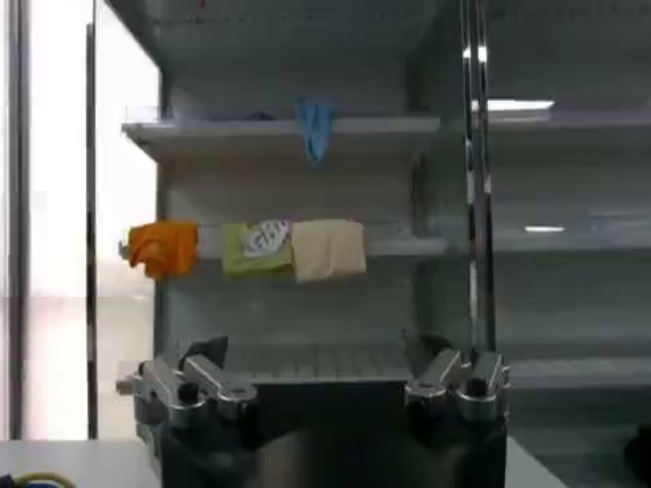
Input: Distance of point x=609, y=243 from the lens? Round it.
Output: roughly 1.2 meters
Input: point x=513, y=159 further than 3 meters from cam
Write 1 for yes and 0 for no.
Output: 0
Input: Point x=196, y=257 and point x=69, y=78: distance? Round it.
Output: roughly 1.2 meters
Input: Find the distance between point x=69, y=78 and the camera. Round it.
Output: roughly 1.8 meters
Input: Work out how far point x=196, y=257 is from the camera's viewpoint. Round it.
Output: roughly 1.2 meters
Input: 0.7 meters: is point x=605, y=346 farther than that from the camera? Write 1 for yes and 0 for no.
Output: 1
